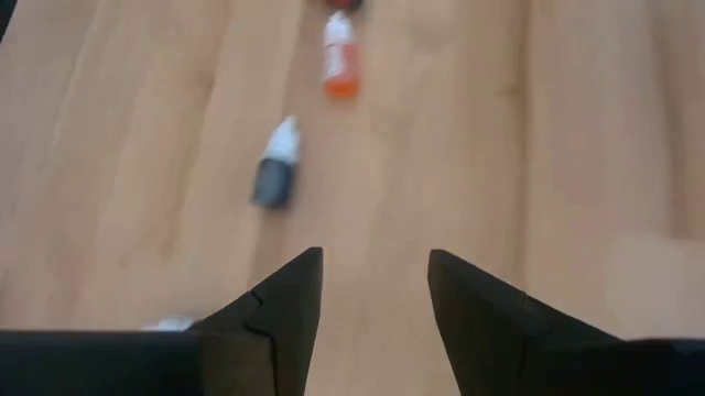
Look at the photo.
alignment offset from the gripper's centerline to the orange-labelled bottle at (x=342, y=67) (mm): left: 15, up: 54
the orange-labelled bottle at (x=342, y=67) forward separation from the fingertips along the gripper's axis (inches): 4.3
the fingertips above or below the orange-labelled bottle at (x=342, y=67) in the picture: below
